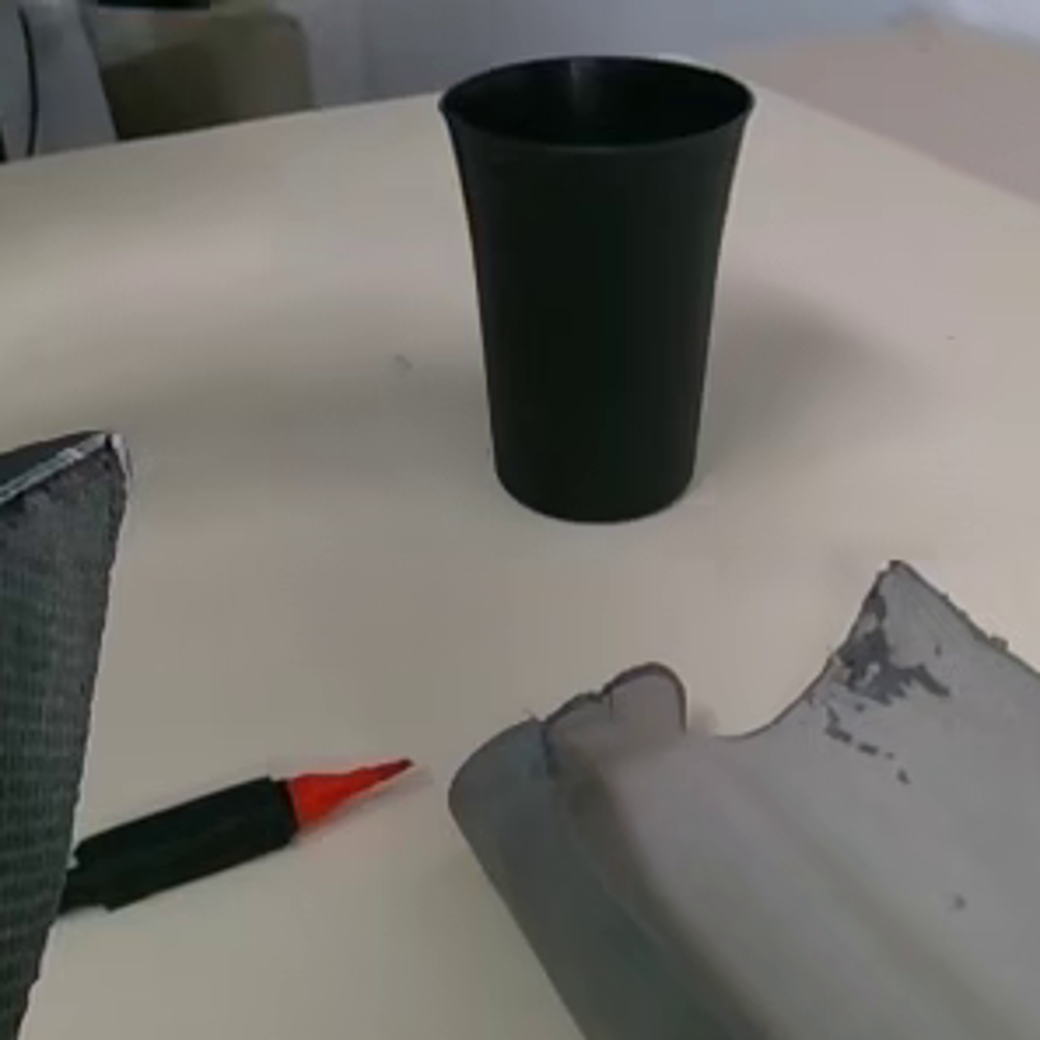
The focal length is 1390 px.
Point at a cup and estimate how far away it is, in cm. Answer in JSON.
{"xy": [572, 278], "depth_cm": 34.1}
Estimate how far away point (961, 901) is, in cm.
27.0
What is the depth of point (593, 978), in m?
0.235
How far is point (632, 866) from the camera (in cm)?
27.0
